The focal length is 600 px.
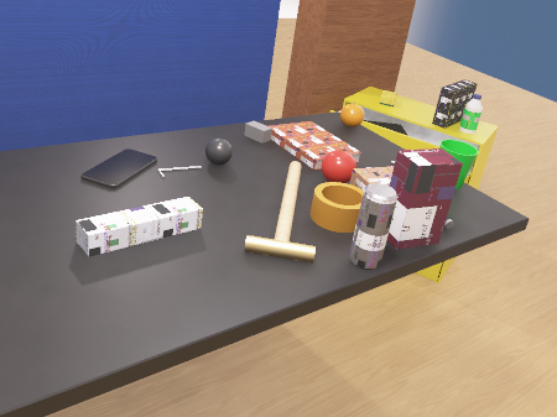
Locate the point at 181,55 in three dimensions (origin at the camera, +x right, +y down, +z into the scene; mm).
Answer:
(-262, -416, 1644)

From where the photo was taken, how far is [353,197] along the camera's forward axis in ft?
3.65

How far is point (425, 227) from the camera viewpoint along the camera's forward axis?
1032mm

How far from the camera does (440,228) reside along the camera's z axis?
3.444 ft

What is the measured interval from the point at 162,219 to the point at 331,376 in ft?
3.77

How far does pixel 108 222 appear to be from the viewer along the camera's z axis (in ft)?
3.00

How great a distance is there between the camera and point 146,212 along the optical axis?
3.132ft

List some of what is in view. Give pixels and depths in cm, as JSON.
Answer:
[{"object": "can", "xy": [373, 225], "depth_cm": 92.2}, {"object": "hammer", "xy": [284, 227], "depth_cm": 99.7}, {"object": "box", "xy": [422, 196], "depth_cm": 99.2}]

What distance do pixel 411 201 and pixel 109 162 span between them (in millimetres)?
565

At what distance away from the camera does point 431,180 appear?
981 mm

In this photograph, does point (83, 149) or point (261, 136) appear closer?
point (83, 149)

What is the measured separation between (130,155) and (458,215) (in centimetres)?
65.5

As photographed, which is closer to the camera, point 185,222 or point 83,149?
point 185,222

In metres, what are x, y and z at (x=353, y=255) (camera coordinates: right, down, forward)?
(0.121, 0.076, 0.963)

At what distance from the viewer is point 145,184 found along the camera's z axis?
1.11 m

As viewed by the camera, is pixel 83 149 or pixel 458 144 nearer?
pixel 83 149

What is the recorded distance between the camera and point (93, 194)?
41.53 inches

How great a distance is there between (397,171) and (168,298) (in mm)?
431
